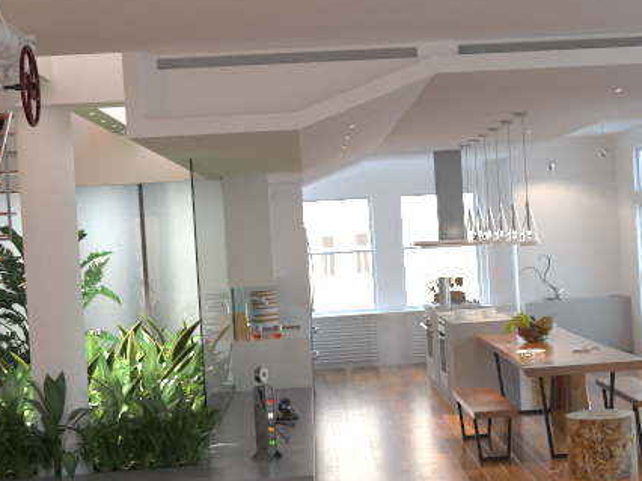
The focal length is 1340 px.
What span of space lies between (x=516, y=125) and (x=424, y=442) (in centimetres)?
276

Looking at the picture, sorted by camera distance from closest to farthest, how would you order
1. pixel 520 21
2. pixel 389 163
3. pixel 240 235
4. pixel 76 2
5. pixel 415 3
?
pixel 76 2 < pixel 415 3 < pixel 520 21 < pixel 240 235 < pixel 389 163

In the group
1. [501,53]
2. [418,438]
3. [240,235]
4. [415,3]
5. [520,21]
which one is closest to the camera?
[415,3]

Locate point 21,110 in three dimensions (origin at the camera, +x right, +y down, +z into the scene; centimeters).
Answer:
(-177, -77, 816)

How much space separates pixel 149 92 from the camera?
7126mm

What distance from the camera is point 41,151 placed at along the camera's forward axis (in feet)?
26.6

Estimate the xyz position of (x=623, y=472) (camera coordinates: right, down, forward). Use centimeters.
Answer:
(198, 152, 860)

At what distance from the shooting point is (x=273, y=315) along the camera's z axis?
1358 cm

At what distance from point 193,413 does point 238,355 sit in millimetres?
3157

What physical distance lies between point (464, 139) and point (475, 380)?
2.30 m

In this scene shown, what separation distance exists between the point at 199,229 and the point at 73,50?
101 inches

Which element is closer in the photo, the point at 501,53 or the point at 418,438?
the point at 501,53

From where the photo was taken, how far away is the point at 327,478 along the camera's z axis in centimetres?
938

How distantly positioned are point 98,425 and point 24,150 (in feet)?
5.59

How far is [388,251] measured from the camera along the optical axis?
16.9m

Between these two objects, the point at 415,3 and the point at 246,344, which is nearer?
the point at 415,3

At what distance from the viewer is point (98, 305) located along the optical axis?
41.0 feet

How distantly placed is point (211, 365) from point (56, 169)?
205 centimetres

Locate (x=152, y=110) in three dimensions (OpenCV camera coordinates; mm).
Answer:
(-875, -680, 7125)

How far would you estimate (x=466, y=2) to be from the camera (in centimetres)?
591

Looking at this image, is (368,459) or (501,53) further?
(368,459)

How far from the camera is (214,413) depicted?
8.67 m

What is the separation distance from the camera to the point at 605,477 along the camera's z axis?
8590 millimetres
